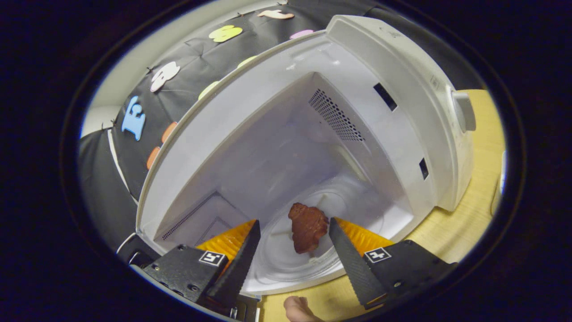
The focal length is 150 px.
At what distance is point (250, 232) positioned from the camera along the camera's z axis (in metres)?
0.118

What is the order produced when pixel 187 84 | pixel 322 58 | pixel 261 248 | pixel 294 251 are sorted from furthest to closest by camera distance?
pixel 187 84 > pixel 261 248 > pixel 294 251 > pixel 322 58

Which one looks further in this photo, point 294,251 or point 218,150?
point 294,251

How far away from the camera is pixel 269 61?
0.067 metres

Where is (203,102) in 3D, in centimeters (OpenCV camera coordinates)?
(-5.2, -4.3, 6.9)

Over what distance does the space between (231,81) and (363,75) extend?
0.278 ft

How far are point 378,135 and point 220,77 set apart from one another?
73.3cm

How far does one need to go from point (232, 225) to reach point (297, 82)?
0.360m

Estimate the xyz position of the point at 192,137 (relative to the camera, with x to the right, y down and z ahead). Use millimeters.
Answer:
(-60, -19, 74)

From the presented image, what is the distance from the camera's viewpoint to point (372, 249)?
0.242 ft

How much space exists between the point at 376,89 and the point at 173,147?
0.477 ft

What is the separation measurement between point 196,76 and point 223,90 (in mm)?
763

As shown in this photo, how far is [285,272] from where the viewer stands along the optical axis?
0.502 ft

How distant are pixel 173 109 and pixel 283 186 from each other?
0.648 metres

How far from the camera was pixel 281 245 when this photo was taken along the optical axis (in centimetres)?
22.2

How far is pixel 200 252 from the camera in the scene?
64 millimetres

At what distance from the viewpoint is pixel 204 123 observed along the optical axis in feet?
0.239

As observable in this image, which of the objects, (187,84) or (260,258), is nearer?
(260,258)

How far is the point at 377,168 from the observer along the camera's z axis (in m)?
0.120

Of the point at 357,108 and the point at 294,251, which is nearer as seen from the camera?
the point at 357,108

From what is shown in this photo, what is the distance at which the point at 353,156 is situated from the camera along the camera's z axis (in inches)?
6.34

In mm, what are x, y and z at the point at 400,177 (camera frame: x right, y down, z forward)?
(93, 12, 91)

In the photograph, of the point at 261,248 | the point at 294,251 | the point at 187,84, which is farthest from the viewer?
the point at 187,84
